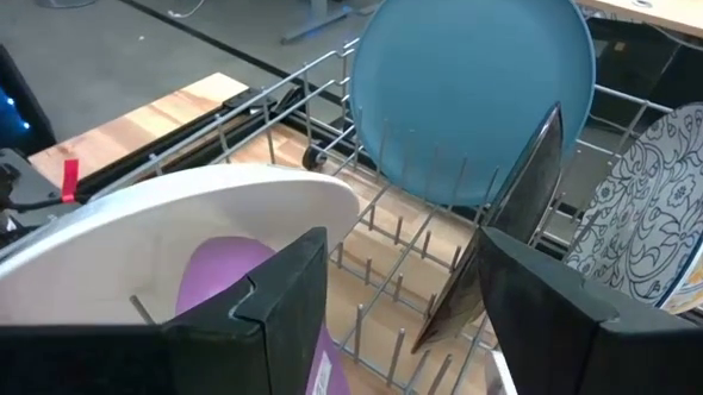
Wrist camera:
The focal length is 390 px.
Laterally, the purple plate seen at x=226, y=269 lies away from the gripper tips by 3 inches to the left.
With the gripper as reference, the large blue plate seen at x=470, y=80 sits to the right.
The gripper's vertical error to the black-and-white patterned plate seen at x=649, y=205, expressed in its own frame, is 3 inches down.
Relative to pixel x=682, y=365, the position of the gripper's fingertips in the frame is higher.
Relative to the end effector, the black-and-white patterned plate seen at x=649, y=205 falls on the right.
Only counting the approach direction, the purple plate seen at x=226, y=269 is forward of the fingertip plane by 2 inches.
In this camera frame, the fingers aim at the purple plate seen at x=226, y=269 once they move down.
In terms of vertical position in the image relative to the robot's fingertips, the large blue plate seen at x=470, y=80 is further up.
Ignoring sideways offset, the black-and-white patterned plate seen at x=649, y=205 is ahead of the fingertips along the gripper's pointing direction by 7 inches.
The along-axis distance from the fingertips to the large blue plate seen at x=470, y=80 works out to 13 inches.
